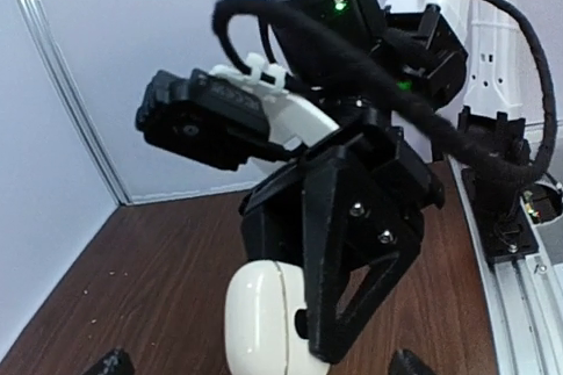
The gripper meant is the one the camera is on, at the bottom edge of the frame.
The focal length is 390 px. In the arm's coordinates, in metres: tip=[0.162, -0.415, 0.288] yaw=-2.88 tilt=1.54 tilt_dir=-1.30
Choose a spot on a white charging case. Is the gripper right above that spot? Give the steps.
White charging case: pixel (271, 361)
Where the gripper would land: below the image
Offset right in the image ≈ -0.004 m
Offset up in the image ≈ 0.022 m
Image right, in the arm's axes = (cos(yaw), sin(yaw)) = (cos(-2.88), sin(-2.88)) = (-0.966, -0.259)
Image up, in the arm's axes = (-sin(yaw), cos(yaw)) = (0.259, -0.966)
Move = offset right × image right + offset up × image up = -0.004 × (-0.966, -0.259) + 0.022 × (0.259, -0.966) = (0.010, -0.020) m
Target = tip + move = (0.162, -0.415) + (0.010, -0.020) = (0.172, -0.435) m
Length of the move = √(0.010² + (-0.020)²) = 0.022 m
Lined up (within 0.02 m)? 0.022 ≥ 0.02, so no
